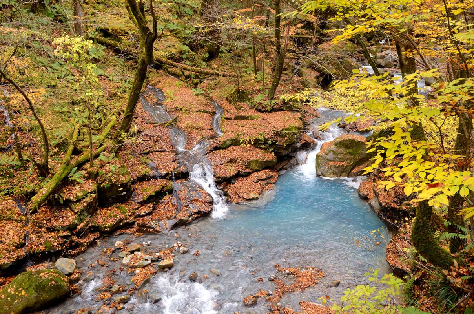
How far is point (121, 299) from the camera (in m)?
5.406
